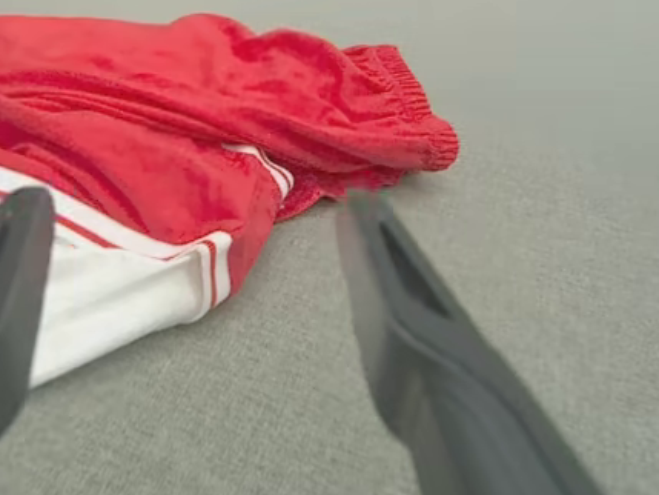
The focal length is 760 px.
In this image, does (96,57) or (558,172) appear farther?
(558,172)

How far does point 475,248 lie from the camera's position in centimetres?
35.0

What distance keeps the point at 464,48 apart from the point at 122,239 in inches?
22.47

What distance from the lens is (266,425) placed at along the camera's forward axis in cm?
25.0

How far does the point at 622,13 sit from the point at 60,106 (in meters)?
0.58

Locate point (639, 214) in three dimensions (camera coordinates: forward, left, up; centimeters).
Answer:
(41.2, -15.8, 1.8)

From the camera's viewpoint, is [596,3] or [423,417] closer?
[423,417]

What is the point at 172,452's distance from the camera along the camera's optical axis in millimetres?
236

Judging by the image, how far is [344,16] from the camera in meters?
0.78

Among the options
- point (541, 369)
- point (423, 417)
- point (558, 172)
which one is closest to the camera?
point (423, 417)

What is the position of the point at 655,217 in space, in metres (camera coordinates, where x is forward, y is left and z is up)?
(0.413, -0.166, 0.017)

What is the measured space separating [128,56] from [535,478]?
0.34 metres

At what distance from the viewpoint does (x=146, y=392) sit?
25.0cm

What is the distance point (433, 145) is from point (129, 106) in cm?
14.6

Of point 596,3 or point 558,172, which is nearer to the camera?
point 558,172

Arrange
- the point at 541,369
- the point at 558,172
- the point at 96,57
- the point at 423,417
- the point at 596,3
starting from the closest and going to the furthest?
1. the point at 423,417
2. the point at 541,369
3. the point at 96,57
4. the point at 558,172
5. the point at 596,3

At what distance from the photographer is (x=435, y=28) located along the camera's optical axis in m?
0.76

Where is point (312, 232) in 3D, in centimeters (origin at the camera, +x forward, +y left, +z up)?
(33.6, 0.8, 0.7)

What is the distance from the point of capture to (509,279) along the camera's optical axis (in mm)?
334

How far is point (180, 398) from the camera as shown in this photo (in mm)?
251

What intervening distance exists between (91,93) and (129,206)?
6.9 cm

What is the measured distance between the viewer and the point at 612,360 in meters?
0.30

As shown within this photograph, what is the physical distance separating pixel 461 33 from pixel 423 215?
0.45 m
